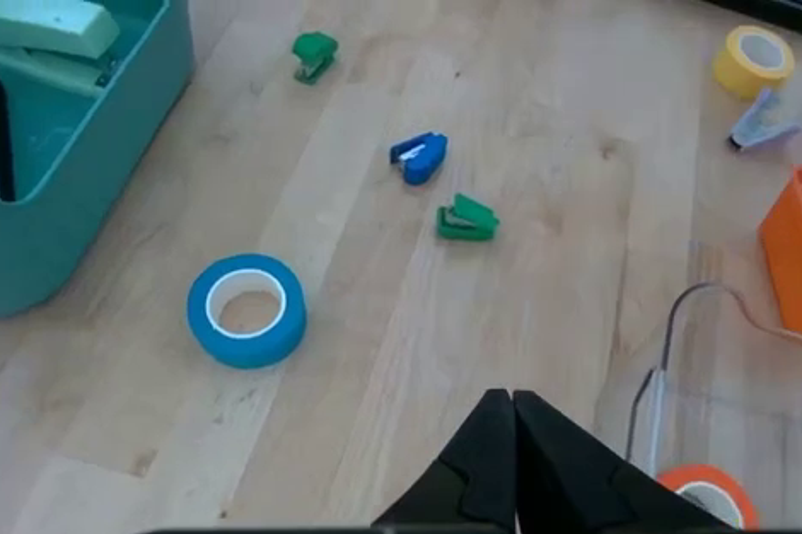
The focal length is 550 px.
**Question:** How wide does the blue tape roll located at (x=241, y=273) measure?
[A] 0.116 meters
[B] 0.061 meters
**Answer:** B

